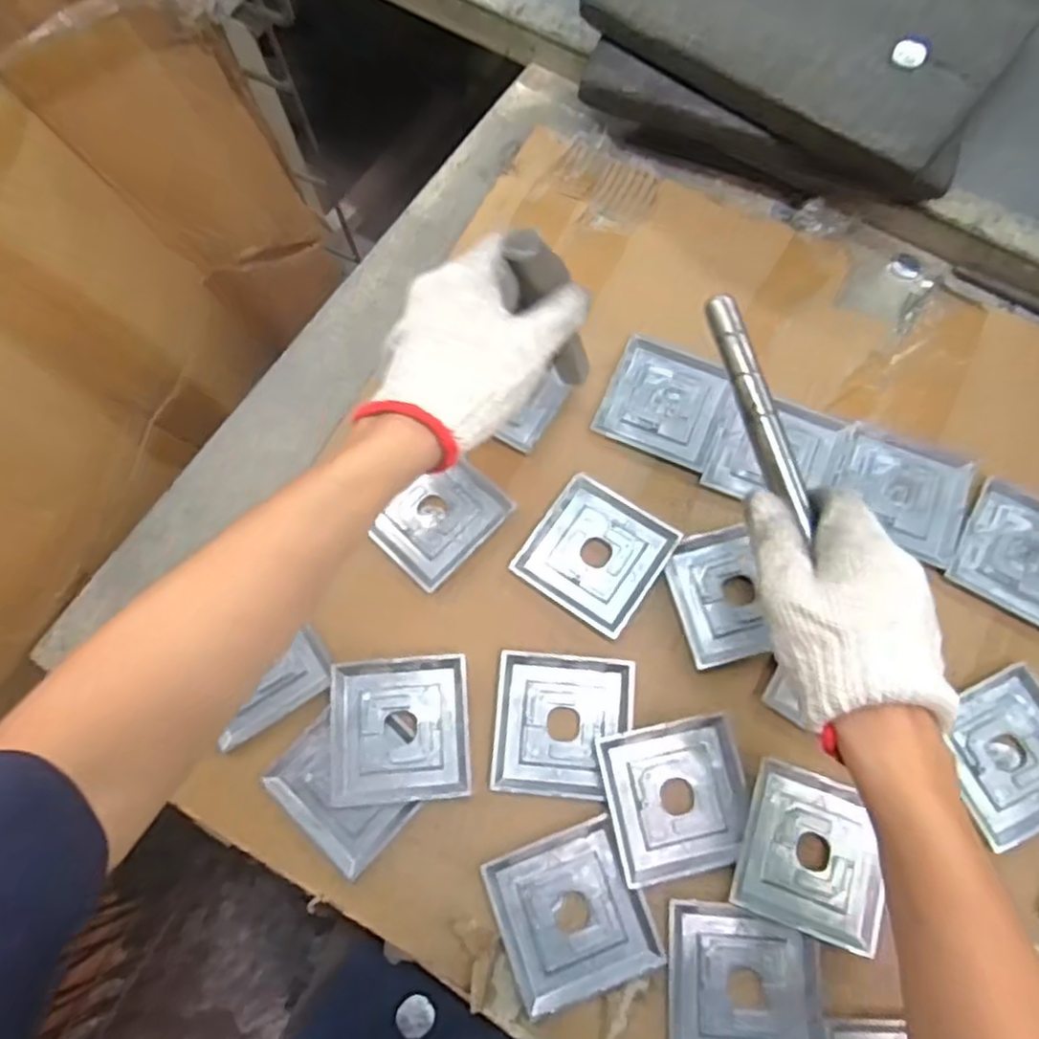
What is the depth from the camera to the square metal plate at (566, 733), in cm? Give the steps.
Edges: (568, 655), (556, 798)
True size across the line of sight ≈ 9.5 cm
Size in the image = sqrt((568 - 556)^2 + (798 - 655)^2) = 144 px
Focal length ≈ 690 px
Distance = focal length * true size / size in the image = 690 * 9.5 / 144 = 45.5 cm
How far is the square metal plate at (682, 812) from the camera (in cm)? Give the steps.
Edges: (660, 724), (696, 875)
True size across the line of sight ≈ 9.9 cm
Size in the image = sqrt((696 - 660)^2 + (875 - 724)^2) = 155 px
Distance = focal length * true size / size in the image = 690 * 9.9 / 155 = 44.1 cm
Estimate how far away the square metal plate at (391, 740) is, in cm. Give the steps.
Edges: (400, 659), (400, 803)
True size across the line of sight ≈ 9.6 cm
Size in the image = 803 - 659 = 144 px
Distance = focal length * true size / size in the image = 690 * 9.6 / 144 = 46.0 cm
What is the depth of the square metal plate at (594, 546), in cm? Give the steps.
Edges: (543, 515), (652, 588)
True size across the line of sight ≈ 9.4 cm
Size in the image = sqrt((652 - 543)^2 + (588 - 515)^2) = 131 px
Distance = focal length * true size / size in the image = 690 * 9.4 / 131 = 49.5 cm
